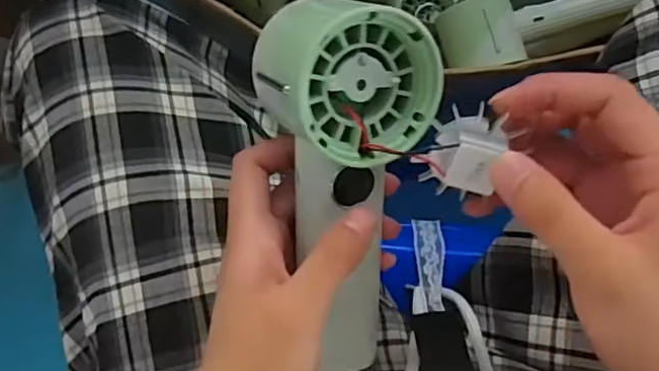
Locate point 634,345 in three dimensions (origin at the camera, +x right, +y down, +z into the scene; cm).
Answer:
(10.9, 5.7, 22.2)

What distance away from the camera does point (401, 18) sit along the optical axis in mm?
240

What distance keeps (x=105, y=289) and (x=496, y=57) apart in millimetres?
341

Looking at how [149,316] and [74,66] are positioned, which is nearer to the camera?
[149,316]

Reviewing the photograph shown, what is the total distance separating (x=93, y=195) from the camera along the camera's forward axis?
1.194 feet

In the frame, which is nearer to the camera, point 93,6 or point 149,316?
point 149,316

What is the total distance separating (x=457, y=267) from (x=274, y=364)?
0.682 feet

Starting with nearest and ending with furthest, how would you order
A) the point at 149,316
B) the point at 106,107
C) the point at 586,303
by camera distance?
the point at 586,303 → the point at 149,316 → the point at 106,107

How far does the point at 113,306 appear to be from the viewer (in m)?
0.351

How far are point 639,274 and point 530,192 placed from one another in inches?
1.79

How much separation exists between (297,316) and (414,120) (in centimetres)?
9.6

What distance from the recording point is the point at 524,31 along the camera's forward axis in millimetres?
508

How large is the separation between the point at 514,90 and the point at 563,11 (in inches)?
11.95

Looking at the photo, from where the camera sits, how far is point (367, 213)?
0.260 metres

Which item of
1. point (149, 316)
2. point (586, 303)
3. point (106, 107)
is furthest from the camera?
point (106, 107)

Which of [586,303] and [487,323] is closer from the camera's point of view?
[586,303]

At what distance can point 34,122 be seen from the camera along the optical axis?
0.393 m

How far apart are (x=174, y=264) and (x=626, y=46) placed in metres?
0.314

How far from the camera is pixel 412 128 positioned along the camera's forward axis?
0.853 feet

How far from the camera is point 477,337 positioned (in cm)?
34.0

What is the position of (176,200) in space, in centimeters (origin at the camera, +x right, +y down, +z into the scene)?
(-9.1, 0.9, 36.2)

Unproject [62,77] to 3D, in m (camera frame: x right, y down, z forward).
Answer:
(-0.173, -0.070, 0.392)

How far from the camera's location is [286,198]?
0.952 ft
